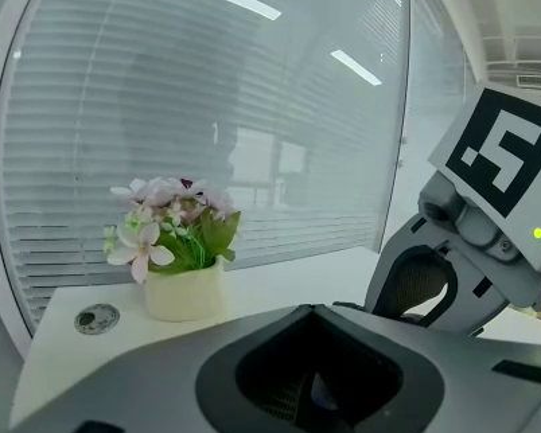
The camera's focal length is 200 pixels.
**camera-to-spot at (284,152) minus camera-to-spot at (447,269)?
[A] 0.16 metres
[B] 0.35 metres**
B

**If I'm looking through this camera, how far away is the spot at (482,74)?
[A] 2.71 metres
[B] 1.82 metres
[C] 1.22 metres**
C

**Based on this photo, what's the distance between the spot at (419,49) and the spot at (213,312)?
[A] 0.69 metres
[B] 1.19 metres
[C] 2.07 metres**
B

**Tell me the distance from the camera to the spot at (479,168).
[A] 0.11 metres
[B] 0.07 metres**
B

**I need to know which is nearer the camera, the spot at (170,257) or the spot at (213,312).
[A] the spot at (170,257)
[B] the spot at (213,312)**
A

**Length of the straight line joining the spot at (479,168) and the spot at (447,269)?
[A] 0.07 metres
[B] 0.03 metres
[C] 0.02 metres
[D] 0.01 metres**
A

